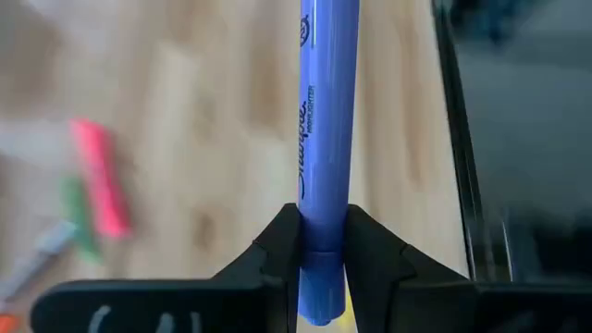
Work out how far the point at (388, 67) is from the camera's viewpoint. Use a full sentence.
The z-distance from the camera to the point at (388, 67) is 13.0 inches.
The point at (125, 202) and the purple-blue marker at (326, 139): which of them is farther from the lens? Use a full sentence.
Looking at the point at (125, 202) and the purple-blue marker at (326, 139), the one further back is the point at (125, 202).
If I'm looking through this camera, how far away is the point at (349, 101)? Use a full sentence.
From where the picture was taken, the point at (349, 101) is about 3.2 inches away.
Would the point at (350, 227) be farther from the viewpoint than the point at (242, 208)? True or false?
false
